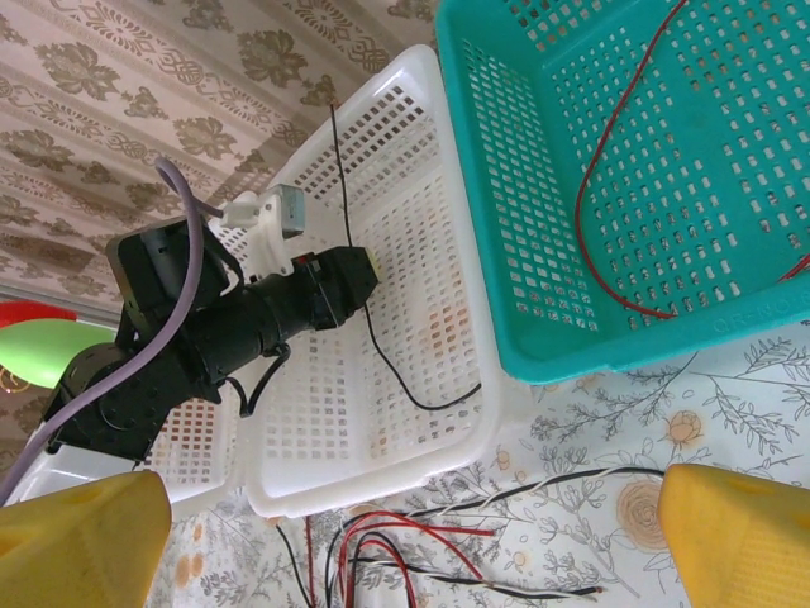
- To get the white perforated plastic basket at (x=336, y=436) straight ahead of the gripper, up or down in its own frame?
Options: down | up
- down
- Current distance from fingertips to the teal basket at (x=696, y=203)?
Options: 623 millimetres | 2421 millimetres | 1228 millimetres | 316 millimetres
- 316 millimetres
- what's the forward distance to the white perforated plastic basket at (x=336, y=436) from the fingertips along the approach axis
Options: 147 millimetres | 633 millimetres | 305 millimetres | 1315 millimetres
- 305 millimetres
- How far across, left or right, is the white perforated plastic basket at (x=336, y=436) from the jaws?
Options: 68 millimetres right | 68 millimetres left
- 68 millimetres left
